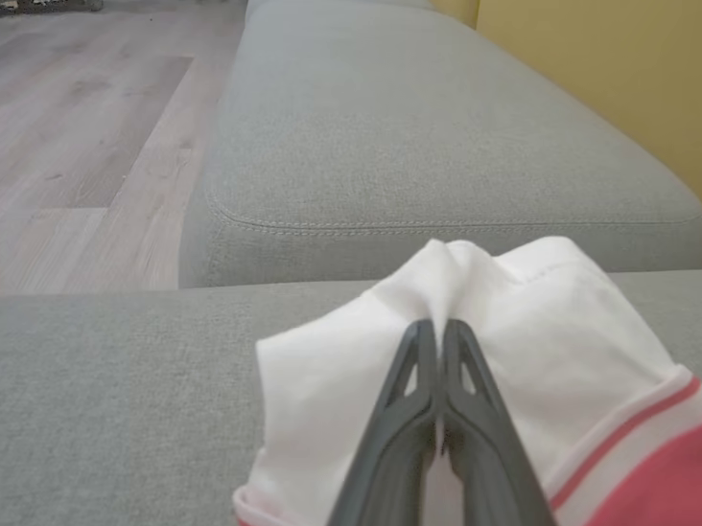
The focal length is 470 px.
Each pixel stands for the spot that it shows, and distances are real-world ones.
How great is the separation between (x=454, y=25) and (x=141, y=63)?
51.76 inches

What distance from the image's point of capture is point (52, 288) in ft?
2.79

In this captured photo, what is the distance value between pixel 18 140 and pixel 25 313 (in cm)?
129.0

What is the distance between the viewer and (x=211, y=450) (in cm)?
18.1

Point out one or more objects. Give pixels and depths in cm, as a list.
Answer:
- grey sofa (436, 122): 51.8 cm

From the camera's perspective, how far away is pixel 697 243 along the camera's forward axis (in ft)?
1.49

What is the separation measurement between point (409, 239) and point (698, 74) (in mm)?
459

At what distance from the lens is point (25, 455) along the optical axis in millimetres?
184

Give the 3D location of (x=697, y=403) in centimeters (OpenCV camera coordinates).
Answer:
(9.6, 3.9, 11.3)

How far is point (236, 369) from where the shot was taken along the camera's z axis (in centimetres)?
21.8

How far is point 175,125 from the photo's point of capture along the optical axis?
1455 mm

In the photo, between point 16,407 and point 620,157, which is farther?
point 620,157

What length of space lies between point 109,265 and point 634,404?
934 millimetres

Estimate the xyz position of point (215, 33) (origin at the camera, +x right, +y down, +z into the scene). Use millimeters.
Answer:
(-640, -1113, 2473)

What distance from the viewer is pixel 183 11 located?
2.83 metres

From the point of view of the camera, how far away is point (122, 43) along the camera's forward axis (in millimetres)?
2165

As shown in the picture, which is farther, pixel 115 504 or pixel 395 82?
pixel 395 82

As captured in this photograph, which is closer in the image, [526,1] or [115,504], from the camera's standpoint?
[115,504]
